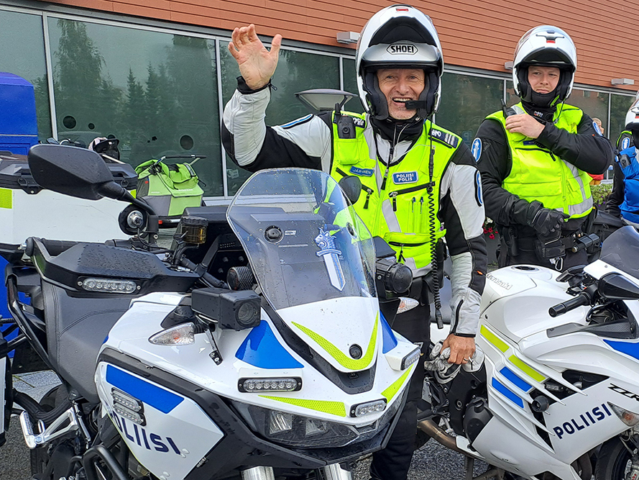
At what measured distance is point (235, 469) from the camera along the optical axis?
1.39 metres

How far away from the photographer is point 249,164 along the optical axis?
2134 mm

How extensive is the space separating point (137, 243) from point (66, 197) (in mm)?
1213

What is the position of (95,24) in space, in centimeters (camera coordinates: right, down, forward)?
(-247, -239, 644)

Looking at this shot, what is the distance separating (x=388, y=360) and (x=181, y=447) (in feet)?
1.76

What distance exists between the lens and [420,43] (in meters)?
2.22

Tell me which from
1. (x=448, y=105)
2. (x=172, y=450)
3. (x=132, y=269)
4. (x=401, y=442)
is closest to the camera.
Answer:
(x=172, y=450)

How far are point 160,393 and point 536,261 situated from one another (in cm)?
245

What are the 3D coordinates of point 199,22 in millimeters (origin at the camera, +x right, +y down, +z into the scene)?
(-1474, -2666, 7143)

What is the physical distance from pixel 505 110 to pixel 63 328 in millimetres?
2522

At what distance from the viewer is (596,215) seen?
380cm

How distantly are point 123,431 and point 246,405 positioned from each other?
419 millimetres

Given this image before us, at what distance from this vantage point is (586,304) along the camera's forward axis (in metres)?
2.15

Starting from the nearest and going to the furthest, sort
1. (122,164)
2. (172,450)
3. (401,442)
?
1. (172,450)
2. (401,442)
3. (122,164)

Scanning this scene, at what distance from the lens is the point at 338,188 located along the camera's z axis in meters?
1.72

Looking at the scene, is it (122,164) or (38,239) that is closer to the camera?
(38,239)

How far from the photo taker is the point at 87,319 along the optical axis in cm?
212

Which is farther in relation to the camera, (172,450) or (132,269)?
(132,269)

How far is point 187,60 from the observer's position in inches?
283

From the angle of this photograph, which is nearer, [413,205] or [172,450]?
[172,450]

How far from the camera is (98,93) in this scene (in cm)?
650

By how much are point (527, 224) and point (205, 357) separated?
217 cm

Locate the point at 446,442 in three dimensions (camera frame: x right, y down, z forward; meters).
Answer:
(0.58, 0.92, 2.65)
